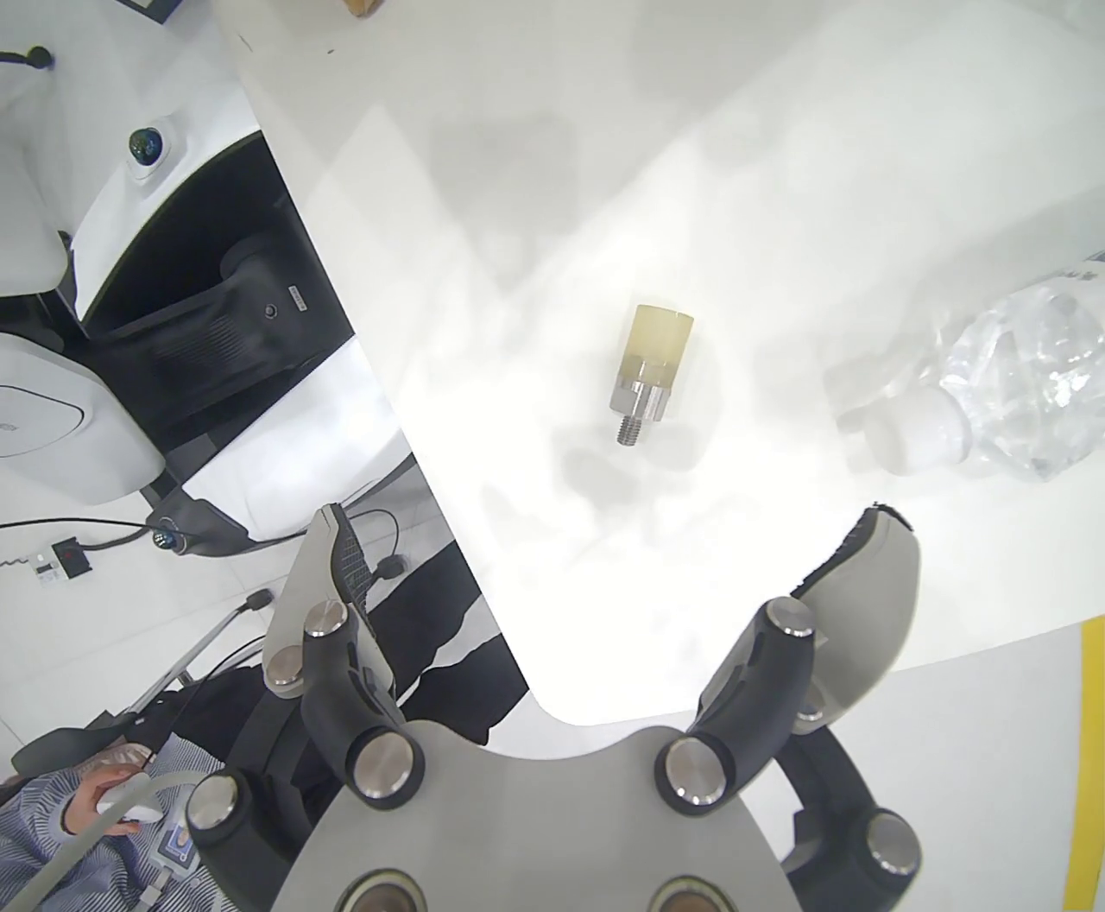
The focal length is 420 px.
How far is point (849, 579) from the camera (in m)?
0.08
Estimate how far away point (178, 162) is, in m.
0.48
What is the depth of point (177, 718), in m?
0.57
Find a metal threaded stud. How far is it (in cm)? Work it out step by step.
Location: (651, 370)
Opposite edges: (625, 445), (666, 309)
Size in pixels = √((666 - 625)² + (445 - 309)²) = 142 px
Real size ≈ 6.5 cm
Distance from the camera = focal length × real size / size in pixels = 420 × 6.5 / 142 = 19.2 cm
